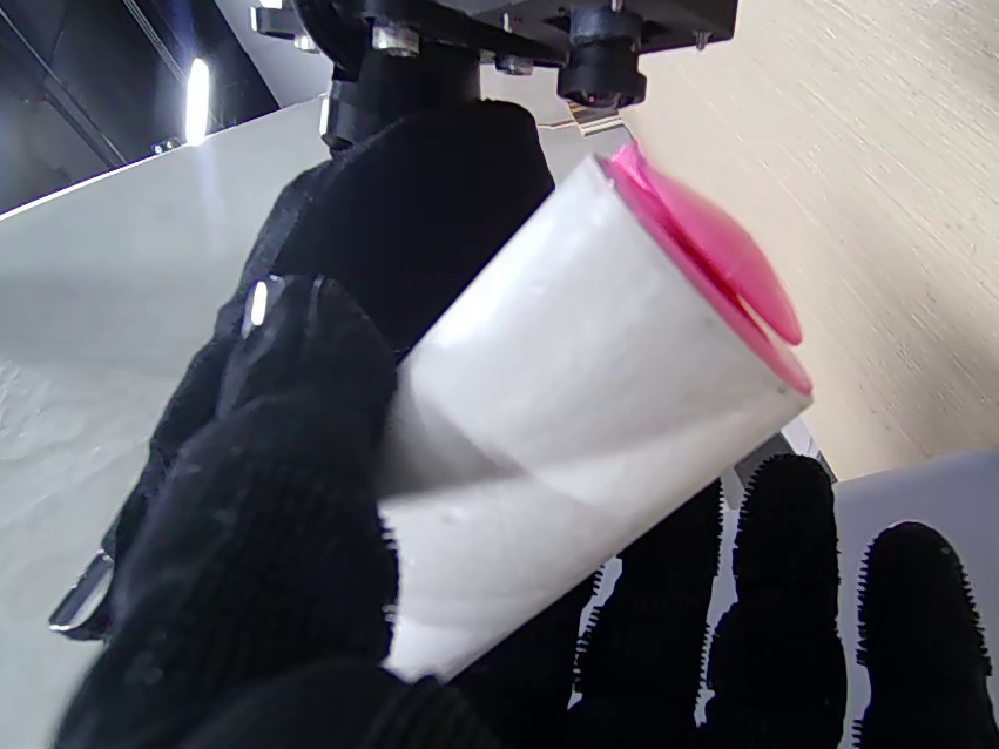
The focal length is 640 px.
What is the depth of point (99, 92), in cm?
397.5
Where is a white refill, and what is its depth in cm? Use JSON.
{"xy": [589, 395], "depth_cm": 8.9}
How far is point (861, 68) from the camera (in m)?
0.309
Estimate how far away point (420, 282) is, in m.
0.154
